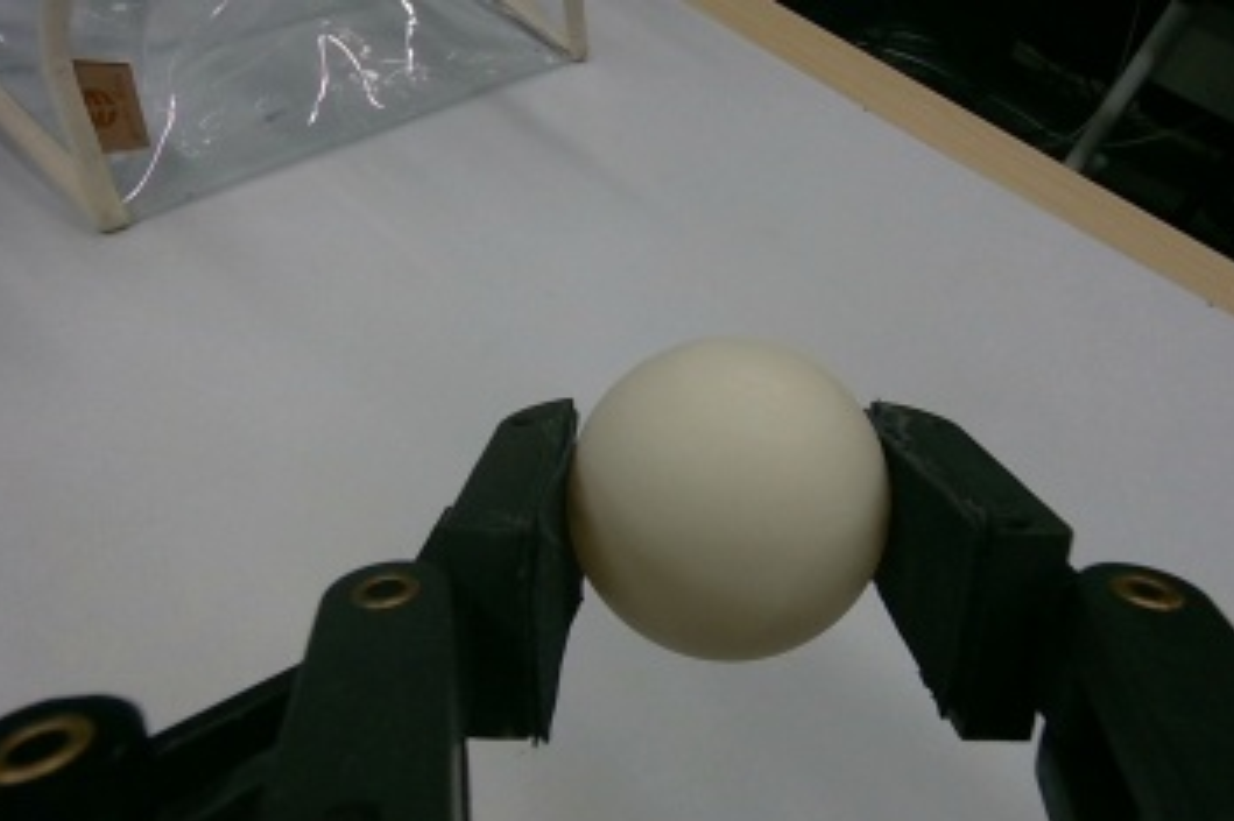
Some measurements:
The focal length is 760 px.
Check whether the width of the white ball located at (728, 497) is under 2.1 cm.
no

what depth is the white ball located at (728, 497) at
approx. 7.5 cm

